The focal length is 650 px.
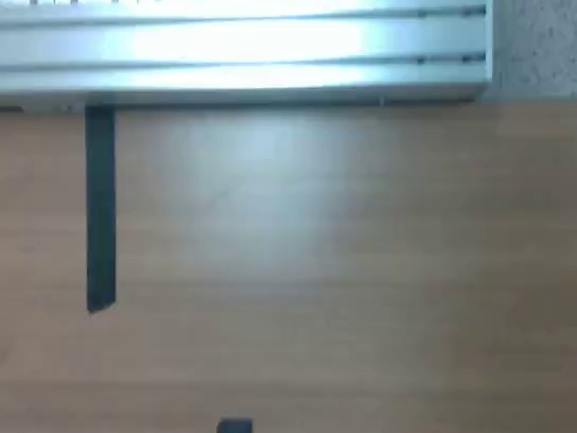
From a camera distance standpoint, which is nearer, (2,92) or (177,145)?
(2,92)

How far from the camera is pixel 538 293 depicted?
1.565ft

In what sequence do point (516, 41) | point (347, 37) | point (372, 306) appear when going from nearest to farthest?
point (347, 37) → point (372, 306) → point (516, 41)

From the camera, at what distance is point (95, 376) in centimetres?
51.6

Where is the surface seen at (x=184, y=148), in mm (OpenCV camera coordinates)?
(-82, -54, 510)

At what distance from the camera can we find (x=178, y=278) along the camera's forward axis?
20.05 inches

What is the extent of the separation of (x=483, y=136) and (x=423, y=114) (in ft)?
0.154

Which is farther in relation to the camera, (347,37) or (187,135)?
(187,135)

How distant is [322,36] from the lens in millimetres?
432

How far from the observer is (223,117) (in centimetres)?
50.6

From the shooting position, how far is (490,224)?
482 millimetres

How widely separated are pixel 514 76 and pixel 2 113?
0.922 m

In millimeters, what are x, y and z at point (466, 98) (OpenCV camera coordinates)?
(130, -87, 474)

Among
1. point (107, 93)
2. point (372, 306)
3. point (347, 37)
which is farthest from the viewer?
point (372, 306)

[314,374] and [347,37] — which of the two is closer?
[347,37]

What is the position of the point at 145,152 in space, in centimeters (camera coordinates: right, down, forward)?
(-11.2, -5.1, 51.3)

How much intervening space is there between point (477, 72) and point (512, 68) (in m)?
0.820

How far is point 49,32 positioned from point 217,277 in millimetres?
212

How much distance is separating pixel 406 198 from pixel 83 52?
0.832 feet

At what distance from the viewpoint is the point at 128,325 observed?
0.514m

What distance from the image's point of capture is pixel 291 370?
0.499 metres

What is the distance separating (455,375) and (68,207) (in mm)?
325

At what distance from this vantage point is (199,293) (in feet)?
1.664
